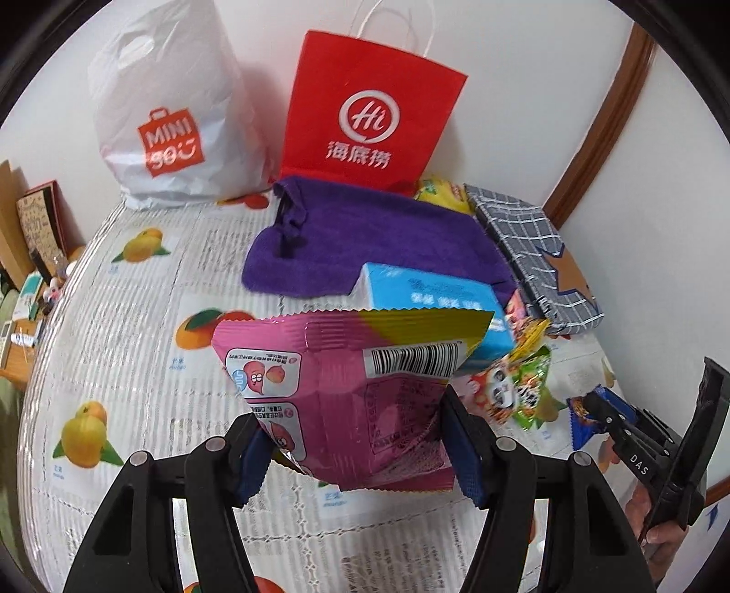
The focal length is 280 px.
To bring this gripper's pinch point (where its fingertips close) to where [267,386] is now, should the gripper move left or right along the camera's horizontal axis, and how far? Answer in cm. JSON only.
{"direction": "left", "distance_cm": 2.9}

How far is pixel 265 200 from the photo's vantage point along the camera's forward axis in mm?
388

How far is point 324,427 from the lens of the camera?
0.271ft

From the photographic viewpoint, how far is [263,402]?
0.083 metres

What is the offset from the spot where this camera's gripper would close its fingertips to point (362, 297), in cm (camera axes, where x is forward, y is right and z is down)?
(13.0, 0.2, -5.3)

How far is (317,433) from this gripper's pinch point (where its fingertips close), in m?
0.050

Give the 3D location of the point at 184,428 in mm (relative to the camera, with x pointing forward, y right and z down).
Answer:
(178, -139, 88)

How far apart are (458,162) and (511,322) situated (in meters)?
0.387

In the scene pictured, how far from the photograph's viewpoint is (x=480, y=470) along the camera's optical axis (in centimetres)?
6.4

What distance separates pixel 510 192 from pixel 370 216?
1.391 feet

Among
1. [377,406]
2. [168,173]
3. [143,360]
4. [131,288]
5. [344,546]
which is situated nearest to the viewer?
[377,406]

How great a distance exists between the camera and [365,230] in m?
0.394

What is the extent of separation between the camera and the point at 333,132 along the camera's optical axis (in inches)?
13.29

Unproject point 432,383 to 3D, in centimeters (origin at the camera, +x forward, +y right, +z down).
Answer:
(9.2, 2.5, 2.3)

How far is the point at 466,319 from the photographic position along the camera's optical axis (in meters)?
0.092

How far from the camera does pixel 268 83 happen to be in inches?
12.66

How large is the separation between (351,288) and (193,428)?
20.5 cm

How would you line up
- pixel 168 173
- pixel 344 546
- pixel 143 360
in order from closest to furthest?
1. pixel 344 546
2. pixel 143 360
3. pixel 168 173

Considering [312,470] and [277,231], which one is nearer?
[312,470]

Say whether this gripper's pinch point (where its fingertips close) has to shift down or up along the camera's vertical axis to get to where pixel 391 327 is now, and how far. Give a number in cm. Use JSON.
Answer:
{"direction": "up", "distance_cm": 3.1}

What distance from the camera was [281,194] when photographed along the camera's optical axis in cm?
38.5

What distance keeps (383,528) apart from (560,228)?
0.815 metres

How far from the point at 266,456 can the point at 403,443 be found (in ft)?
0.159

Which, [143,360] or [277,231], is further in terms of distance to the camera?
[277,231]

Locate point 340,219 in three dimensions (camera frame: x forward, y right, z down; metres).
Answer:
(0.396, -0.029, -0.143)
